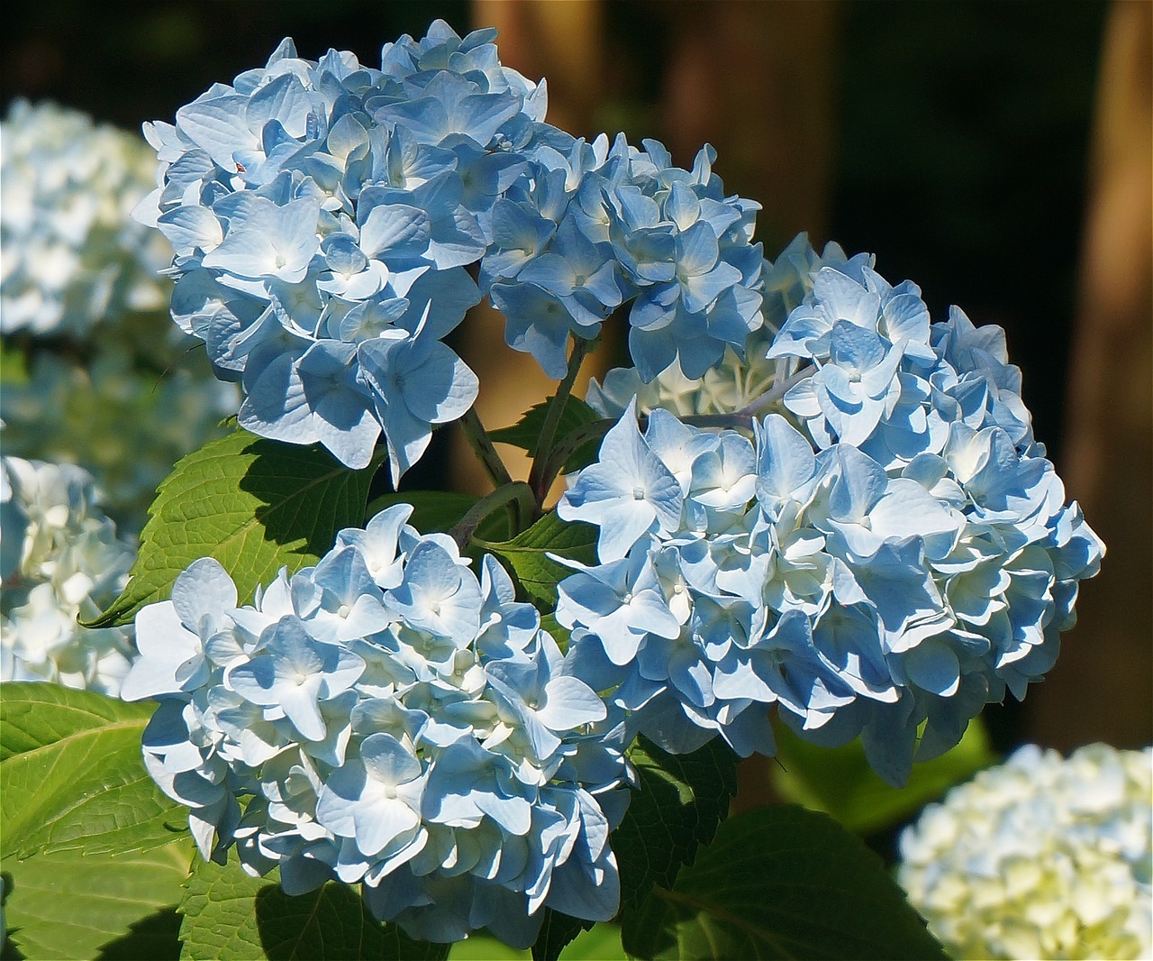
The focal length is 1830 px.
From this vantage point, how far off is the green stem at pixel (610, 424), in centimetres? approx. 54.7 centimetres
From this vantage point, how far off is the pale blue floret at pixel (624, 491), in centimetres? approx. 47.3 centimetres
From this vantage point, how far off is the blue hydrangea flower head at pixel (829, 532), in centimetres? approx. 46.6 centimetres
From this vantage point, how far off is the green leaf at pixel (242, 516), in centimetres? approx. 55.3 centimetres
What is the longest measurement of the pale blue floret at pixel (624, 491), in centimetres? approx. 4.0 centimetres
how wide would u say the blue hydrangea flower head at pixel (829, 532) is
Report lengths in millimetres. approx. 133 millimetres
